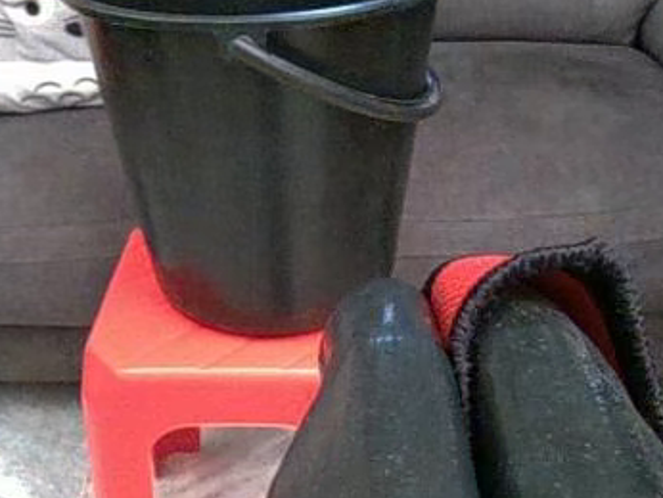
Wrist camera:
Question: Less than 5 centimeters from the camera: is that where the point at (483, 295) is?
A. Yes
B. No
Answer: B.

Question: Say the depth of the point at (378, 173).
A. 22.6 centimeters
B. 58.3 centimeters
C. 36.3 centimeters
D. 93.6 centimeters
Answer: B.

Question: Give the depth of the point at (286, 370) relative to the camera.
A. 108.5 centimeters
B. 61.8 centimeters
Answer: B.

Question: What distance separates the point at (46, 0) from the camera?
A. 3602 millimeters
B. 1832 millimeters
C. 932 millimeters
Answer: C.

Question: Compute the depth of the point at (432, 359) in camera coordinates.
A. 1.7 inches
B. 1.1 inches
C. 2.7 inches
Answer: C.

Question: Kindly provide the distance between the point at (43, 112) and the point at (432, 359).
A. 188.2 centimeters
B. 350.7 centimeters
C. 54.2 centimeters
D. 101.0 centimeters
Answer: D.

